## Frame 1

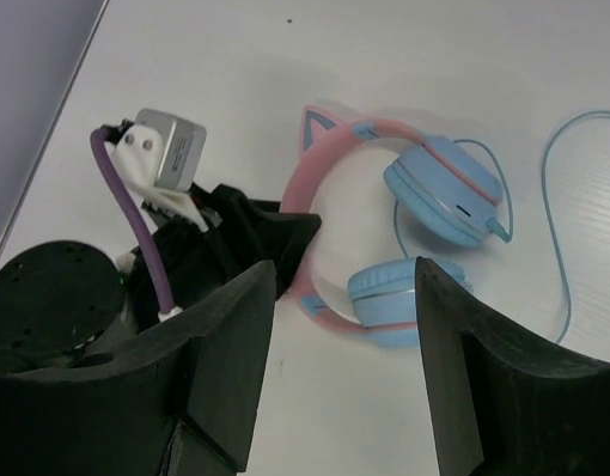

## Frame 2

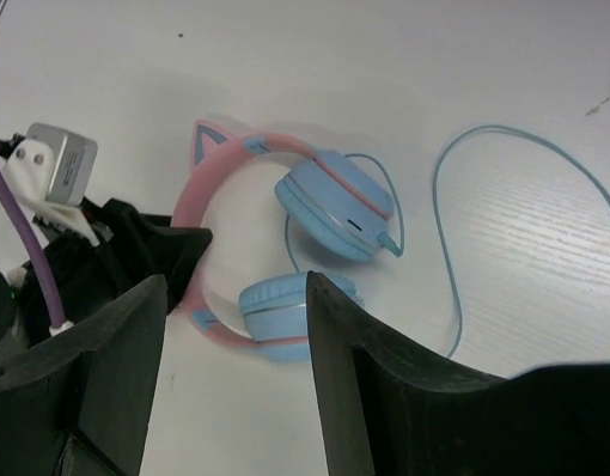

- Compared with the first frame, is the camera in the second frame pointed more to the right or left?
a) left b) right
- b
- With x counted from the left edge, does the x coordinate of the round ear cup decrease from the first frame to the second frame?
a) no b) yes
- b
